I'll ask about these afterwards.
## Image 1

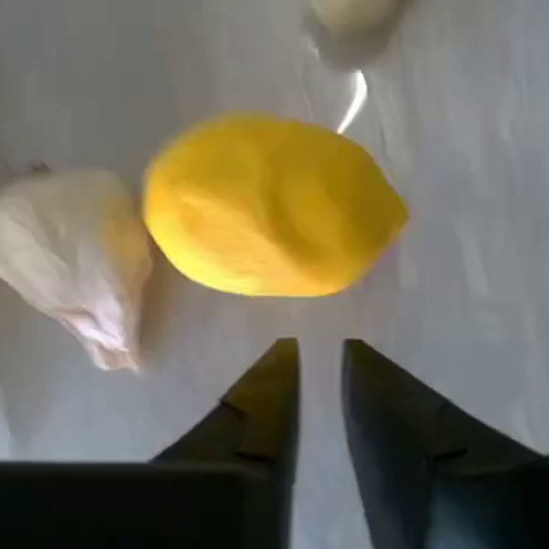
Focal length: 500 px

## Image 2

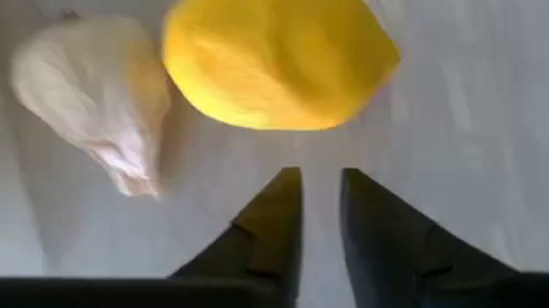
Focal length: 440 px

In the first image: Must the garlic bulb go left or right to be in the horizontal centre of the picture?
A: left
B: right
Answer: B: right
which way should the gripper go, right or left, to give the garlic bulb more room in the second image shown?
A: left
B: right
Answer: B: right
